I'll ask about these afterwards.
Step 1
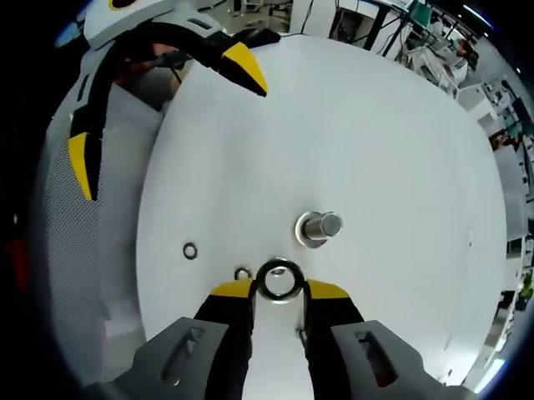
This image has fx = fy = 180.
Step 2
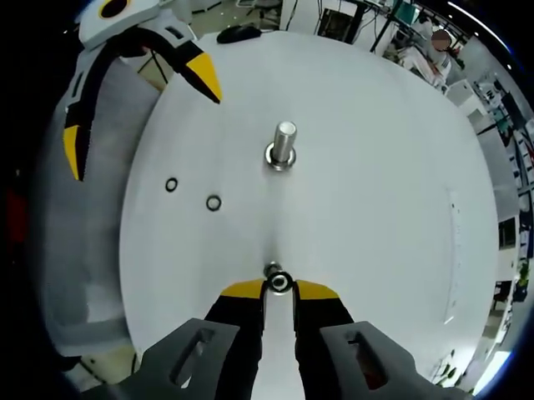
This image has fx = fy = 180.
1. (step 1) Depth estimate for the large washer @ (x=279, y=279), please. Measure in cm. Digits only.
17
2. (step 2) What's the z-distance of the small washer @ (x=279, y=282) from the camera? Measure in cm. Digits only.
12
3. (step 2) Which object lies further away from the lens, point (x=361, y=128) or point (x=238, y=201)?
point (x=361, y=128)
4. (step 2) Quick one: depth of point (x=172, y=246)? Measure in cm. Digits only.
18
